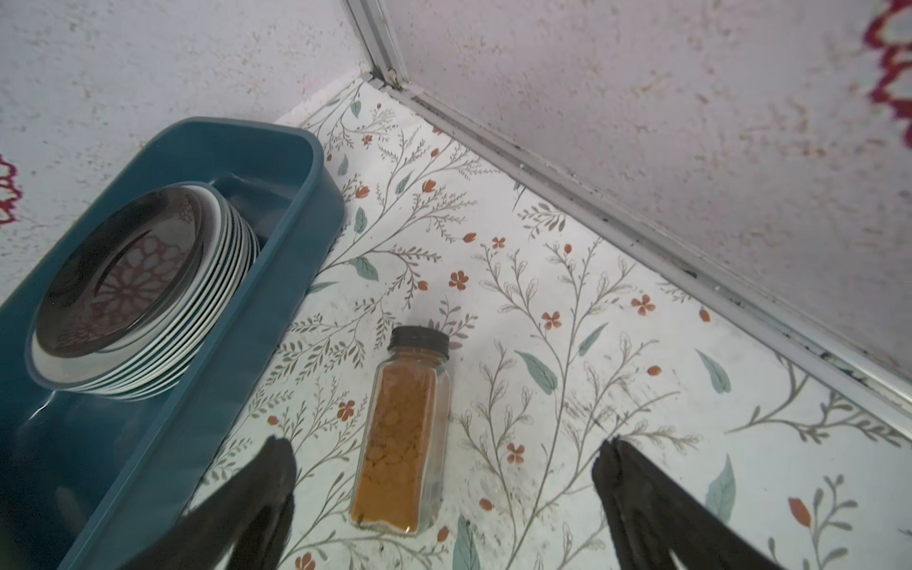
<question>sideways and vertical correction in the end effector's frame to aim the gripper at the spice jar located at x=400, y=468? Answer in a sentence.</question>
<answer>Move the gripper 2.7 cm left and 8.1 cm down.</answer>
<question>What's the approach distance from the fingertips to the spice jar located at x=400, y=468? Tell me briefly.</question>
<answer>5.2 cm in the pointing direction.</answer>
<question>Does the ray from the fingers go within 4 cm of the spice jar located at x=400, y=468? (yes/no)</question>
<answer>no</answer>
